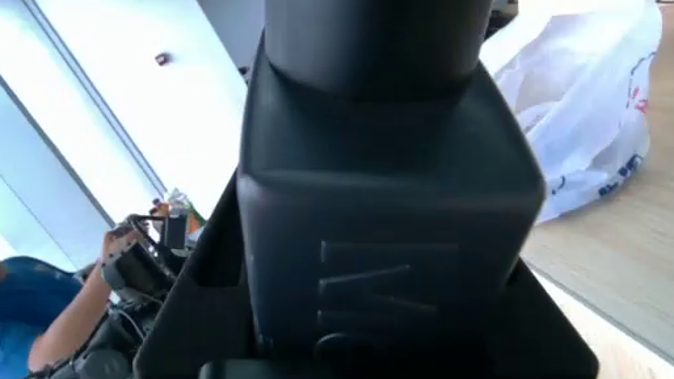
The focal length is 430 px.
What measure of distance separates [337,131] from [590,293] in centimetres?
29.8

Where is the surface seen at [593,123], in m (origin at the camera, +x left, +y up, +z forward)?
(-0.211, 0.054, 0.366)

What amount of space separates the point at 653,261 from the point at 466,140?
30.2cm

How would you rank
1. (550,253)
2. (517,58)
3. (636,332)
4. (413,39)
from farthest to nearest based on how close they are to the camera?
(517,58) → (550,253) → (636,332) → (413,39)

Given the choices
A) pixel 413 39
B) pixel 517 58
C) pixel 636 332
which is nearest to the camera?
pixel 413 39

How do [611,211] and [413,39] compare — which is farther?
[611,211]

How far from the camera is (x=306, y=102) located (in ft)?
0.199

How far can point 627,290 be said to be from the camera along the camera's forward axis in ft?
0.927

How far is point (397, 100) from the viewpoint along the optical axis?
61 millimetres

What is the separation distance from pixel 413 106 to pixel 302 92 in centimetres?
1.6

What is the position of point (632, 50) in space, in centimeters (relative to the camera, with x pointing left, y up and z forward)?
(-24.7, 11.7, 37.0)

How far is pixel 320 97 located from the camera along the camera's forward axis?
2.42 inches

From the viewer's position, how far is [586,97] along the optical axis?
36.1cm

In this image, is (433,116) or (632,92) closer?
(433,116)

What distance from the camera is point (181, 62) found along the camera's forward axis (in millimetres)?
3374

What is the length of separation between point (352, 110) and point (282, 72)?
0.042 feet

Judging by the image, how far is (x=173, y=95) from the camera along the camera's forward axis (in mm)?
3432

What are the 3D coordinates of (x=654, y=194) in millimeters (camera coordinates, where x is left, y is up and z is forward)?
(-241, -4, 342)

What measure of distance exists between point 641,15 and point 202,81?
344.4cm

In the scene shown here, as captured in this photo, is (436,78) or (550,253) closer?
(436,78)

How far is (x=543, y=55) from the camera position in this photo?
48.8cm

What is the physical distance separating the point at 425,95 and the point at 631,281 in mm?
293

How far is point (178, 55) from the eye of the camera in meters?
3.355
